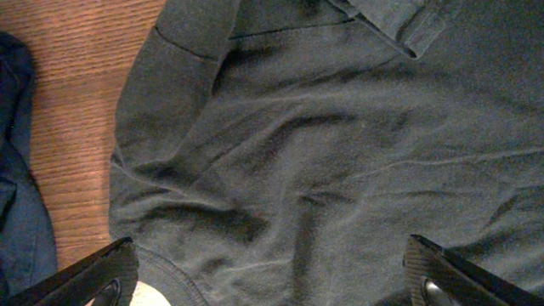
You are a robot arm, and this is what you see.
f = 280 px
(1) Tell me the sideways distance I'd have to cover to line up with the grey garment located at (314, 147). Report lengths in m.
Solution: right: 0.026 m
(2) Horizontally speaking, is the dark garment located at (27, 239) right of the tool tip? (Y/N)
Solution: N
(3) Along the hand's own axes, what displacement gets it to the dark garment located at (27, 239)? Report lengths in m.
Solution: left: 0.151 m / down: 0.050 m / forward: 0.057 m
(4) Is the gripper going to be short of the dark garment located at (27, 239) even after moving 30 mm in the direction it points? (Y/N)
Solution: Y
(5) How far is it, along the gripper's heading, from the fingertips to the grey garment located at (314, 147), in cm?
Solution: 7.8 cm
